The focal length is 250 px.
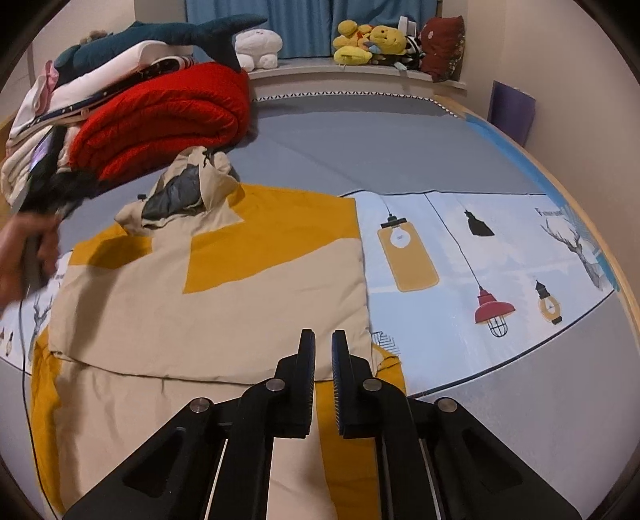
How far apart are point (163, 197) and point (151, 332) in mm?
256

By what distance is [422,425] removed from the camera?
6.4 centimetres

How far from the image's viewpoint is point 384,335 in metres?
0.259

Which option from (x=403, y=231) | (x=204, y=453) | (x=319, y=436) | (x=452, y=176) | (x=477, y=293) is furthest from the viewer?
(x=452, y=176)

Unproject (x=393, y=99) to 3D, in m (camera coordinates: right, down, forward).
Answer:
(0.309, -0.727, 0.829)

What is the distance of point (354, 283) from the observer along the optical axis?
26.3cm

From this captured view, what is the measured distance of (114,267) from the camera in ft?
0.968

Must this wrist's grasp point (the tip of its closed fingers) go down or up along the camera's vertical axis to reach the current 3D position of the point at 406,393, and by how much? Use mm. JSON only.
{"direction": "down", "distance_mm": 86}

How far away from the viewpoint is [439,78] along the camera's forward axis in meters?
0.771

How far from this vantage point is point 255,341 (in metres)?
0.246

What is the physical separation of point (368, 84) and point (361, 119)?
0.405 meters

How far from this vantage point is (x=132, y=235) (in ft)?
1.128

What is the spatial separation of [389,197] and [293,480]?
1.397ft

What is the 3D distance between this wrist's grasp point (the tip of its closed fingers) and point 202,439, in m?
0.085

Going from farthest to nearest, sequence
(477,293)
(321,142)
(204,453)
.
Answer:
1. (321,142)
2. (477,293)
3. (204,453)

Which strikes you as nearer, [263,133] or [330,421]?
[330,421]

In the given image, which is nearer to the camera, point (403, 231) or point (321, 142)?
point (403, 231)

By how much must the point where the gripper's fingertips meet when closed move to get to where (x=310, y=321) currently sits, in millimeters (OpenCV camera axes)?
(-11, 14, 114)

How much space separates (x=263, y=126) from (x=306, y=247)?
0.560 metres

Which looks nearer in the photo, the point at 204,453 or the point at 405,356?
the point at 204,453

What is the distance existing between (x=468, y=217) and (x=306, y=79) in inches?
35.17

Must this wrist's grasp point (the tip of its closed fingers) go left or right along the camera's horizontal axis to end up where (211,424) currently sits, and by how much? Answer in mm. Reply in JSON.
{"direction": "left", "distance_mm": 36}

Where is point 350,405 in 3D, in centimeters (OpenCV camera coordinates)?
(1.0, 4.6, 7.5)

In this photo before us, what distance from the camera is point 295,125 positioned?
63.2cm

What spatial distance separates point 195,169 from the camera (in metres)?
0.375

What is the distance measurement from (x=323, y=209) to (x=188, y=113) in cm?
41.8

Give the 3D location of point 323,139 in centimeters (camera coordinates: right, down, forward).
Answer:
(0.8, -33.1, 55.7)
